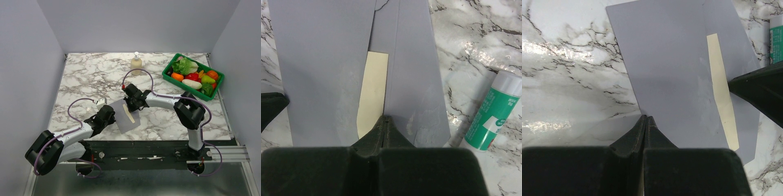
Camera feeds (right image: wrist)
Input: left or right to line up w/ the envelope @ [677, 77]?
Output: Right
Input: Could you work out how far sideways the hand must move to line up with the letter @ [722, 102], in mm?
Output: 87 millimetres to the right
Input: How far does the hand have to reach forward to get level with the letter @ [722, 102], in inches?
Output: Approx. 1.4 inches
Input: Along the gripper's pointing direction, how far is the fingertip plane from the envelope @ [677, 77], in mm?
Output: Approx. 39 millimetres
